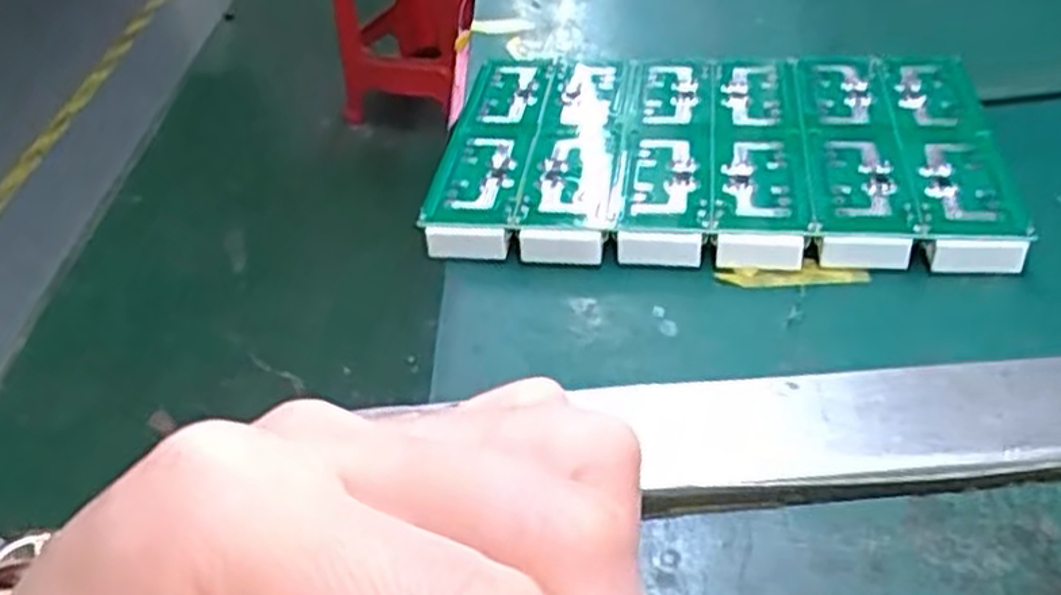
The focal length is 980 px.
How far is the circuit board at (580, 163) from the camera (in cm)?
30.7
